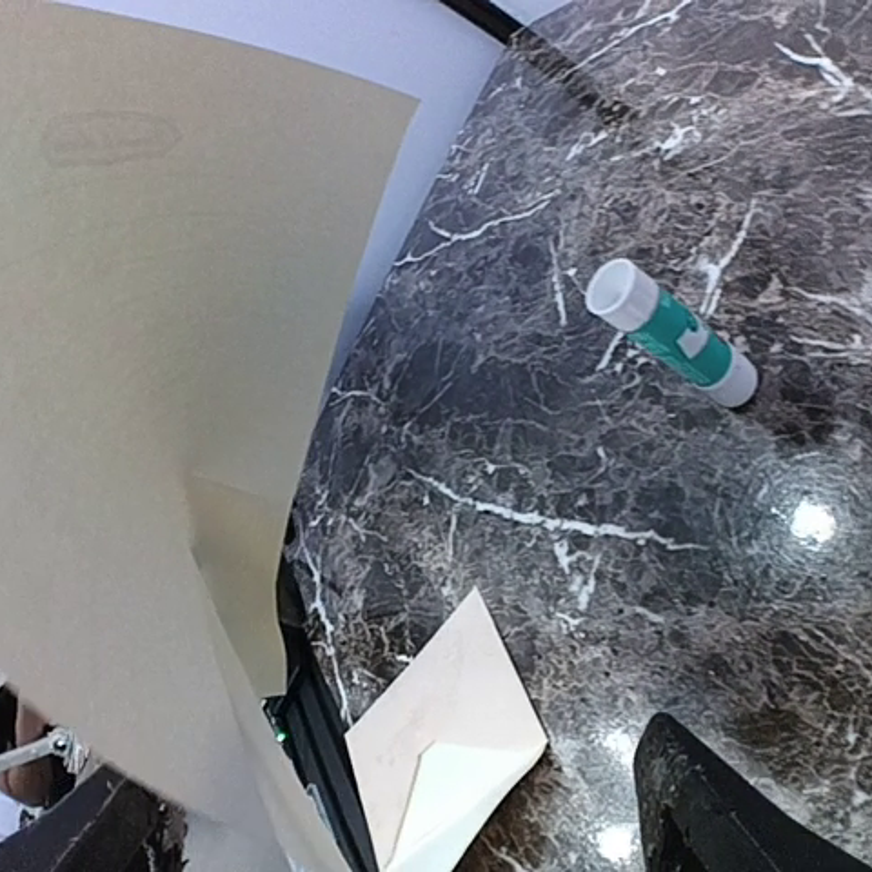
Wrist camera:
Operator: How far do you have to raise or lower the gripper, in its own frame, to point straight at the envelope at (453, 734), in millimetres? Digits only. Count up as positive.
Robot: -201
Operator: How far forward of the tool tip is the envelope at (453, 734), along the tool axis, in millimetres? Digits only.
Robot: 156
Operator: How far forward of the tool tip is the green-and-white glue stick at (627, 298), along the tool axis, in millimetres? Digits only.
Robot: 142
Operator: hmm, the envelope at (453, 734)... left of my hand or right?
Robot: right
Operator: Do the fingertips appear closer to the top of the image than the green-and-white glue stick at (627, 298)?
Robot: no
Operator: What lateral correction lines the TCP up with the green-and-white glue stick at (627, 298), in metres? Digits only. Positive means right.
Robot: 0.074
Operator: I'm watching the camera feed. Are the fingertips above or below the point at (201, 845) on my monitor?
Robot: above
